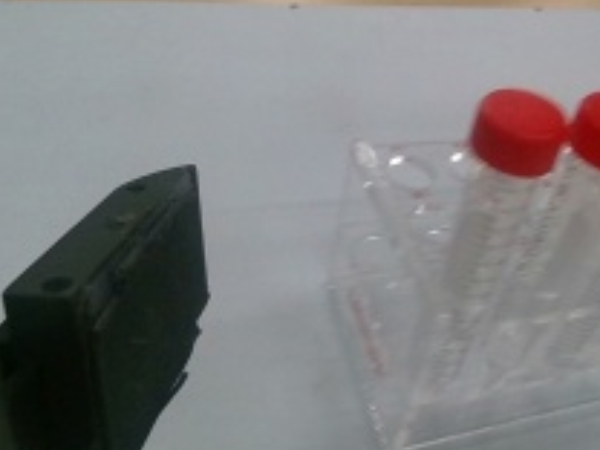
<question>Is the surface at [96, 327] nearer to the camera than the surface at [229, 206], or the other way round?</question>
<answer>surface at [96, 327]</answer>
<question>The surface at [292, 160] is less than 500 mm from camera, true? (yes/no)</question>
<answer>Yes</answer>
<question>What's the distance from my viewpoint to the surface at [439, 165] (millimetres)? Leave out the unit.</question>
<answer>212</answer>
